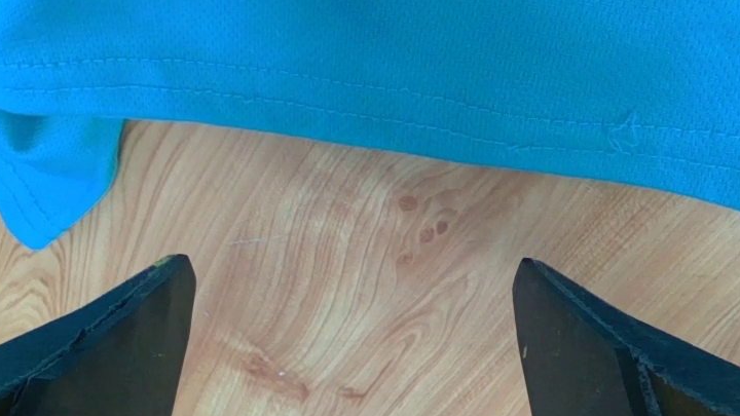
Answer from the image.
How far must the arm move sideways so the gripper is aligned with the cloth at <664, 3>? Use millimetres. The left/right gap between the gripper fingers and the cloth at <664, 3> measures 60mm right.
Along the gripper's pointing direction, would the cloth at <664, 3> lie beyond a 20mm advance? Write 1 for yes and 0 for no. 1
